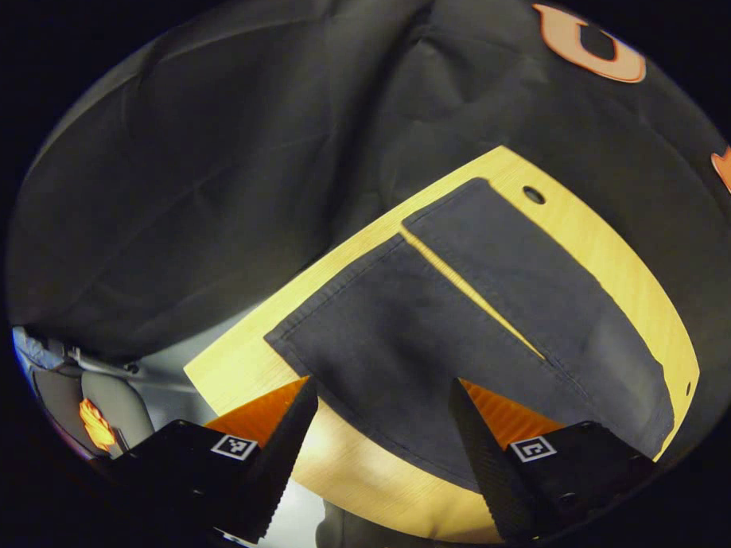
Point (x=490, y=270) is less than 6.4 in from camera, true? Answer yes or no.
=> no
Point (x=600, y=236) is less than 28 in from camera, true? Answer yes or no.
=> yes
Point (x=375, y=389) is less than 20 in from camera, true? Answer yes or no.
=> yes
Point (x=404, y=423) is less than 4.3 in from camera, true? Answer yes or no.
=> no
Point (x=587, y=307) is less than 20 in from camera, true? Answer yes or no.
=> yes
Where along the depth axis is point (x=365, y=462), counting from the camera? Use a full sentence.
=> The distance between the lens and point (x=365, y=462) is 188 mm.
